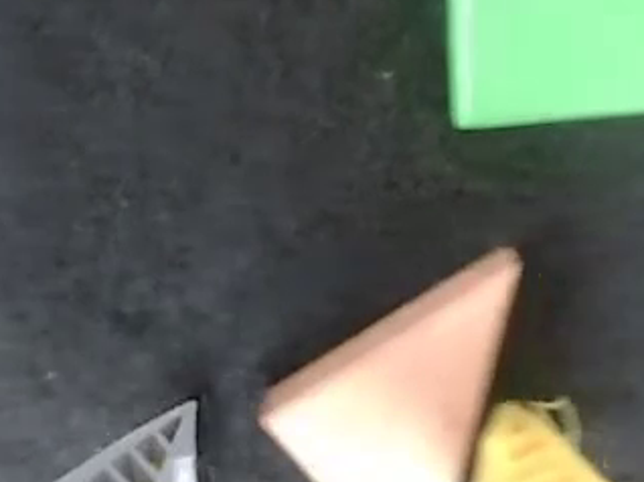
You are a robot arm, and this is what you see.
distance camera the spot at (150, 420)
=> roughly 4.5 inches
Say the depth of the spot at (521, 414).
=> roughly 4.3 inches
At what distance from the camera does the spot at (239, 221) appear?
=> roughly 4.1 inches
